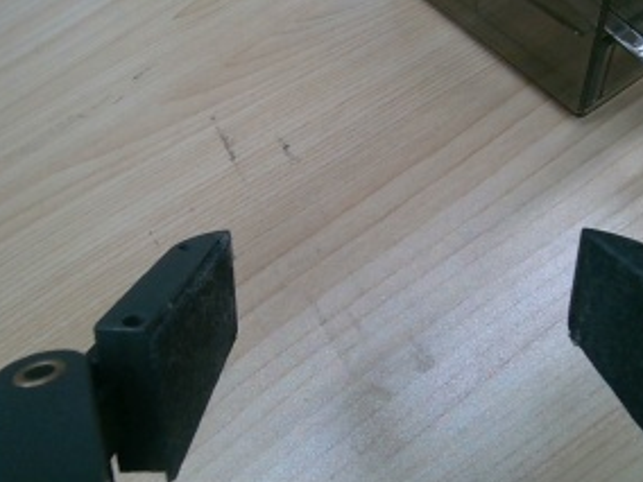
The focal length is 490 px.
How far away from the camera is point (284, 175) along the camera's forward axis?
0.629 ft

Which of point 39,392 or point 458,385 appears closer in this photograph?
point 39,392

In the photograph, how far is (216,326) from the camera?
0.301 ft

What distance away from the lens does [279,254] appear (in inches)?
6.97

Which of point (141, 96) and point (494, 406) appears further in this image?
point (141, 96)

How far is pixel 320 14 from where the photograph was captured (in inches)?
8.94

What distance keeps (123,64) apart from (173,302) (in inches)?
8.53

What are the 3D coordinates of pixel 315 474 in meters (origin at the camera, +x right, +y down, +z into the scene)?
(-0.001, 0.067, 0.142)

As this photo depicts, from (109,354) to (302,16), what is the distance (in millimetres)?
202

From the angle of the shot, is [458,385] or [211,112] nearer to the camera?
[458,385]

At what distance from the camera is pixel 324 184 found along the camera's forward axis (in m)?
0.18

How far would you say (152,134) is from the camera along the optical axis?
0.22m

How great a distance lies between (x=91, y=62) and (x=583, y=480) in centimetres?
27.9

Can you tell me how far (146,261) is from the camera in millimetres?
193

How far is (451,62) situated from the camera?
0.632 ft

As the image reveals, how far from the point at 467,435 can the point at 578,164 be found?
9.5 centimetres

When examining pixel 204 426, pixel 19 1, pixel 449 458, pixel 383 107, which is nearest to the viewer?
pixel 449 458

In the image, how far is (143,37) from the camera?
0.844 ft

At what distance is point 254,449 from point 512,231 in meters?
0.10

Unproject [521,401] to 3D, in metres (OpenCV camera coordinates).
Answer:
(0.056, 0.045, 0.134)

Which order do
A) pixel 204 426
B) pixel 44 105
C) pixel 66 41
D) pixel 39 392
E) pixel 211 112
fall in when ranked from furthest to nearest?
pixel 66 41 > pixel 44 105 > pixel 211 112 > pixel 204 426 > pixel 39 392

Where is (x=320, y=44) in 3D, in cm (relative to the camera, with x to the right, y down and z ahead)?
(0.0, -8.8, 21.9)

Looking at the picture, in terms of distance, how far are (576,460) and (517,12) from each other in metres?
0.14
